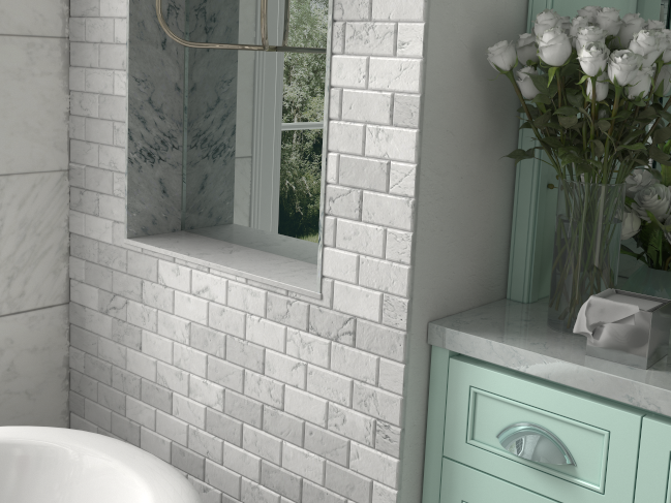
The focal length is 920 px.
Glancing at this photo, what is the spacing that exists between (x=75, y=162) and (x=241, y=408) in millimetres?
869

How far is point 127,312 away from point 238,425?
480 millimetres

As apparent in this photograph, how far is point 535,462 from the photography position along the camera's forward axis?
176cm

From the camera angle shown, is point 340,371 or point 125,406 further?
point 125,406

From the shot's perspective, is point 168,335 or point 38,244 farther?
point 38,244

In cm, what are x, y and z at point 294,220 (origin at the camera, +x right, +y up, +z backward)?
(-10, 8, -225)

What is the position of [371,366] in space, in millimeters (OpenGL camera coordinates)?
(74, -234, -1893)

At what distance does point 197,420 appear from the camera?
2.31 meters

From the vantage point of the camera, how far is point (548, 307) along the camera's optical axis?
1.88m

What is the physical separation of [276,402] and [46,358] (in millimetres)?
865

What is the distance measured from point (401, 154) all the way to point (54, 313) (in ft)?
4.29

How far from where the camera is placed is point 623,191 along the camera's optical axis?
1.78 meters

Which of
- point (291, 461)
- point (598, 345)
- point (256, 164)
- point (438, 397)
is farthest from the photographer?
point (256, 164)

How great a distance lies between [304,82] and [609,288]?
2.84 ft

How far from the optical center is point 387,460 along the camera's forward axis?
1899 millimetres

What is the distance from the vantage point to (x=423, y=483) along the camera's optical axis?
1948mm

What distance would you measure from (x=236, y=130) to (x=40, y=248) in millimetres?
667

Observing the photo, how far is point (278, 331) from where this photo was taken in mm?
2068

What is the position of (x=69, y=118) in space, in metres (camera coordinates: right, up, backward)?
(-0.74, 0.37, -2.53)

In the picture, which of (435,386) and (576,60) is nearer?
(576,60)

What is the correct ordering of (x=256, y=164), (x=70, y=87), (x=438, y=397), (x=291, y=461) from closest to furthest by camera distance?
(x=438, y=397), (x=291, y=461), (x=256, y=164), (x=70, y=87)

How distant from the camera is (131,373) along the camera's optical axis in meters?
2.48

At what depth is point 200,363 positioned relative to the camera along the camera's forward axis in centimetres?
227
